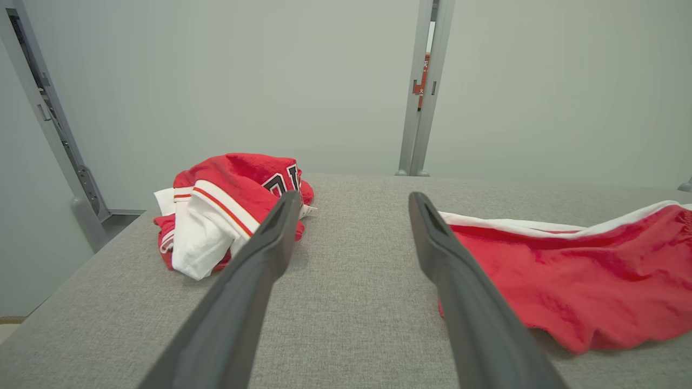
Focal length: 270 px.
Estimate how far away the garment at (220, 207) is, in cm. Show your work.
Physical size ≈ 16.1 cm
Opposite edges: (159, 247), (294, 161)
Size in pixels = √((294 - 159)² + (247 - 161)²) = 160 px
Distance from the camera = focal length × physical size / size in pixels = 270 × 16.1 / 160 = 27.2 cm
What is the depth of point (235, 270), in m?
0.070
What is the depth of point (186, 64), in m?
0.659
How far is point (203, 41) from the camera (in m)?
0.637
